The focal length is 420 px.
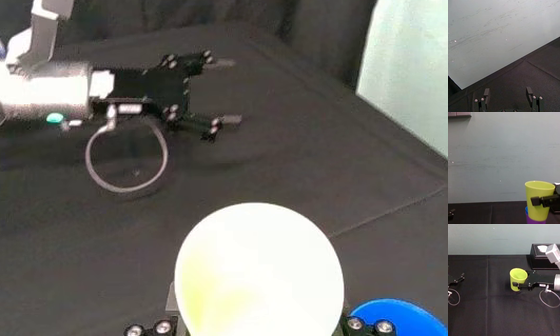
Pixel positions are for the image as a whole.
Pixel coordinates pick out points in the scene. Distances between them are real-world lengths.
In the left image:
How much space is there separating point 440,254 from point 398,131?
215 mm

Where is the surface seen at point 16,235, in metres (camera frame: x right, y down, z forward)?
(-0.210, 0.068, 0.417)

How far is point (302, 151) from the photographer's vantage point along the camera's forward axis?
525 mm

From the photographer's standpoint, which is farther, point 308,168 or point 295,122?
point 295,122

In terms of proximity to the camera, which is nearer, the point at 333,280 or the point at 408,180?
the point at 333,280

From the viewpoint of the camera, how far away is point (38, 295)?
0.360 meters

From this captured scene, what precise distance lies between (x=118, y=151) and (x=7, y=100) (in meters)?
0.157

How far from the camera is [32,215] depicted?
43.8 centimetres

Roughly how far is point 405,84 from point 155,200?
679 mm

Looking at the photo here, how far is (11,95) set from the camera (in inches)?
15.38

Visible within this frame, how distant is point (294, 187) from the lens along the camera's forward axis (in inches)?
18.59

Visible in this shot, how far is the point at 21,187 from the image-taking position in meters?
0.474

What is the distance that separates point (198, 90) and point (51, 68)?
0.926 ft

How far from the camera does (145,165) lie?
502 millimetres

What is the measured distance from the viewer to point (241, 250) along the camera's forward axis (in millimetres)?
171

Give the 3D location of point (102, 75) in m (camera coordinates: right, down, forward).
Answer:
(-0.121, -0.093, 0.421)

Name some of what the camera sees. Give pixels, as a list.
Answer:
- yellow-green cup [260, 291]

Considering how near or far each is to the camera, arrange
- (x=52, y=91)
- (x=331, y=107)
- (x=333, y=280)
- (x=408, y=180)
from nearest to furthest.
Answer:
1. (x=333, y=280)
2. (x=52, y=91)
3. (x=408, y=180)
4. (x=331, y=107)
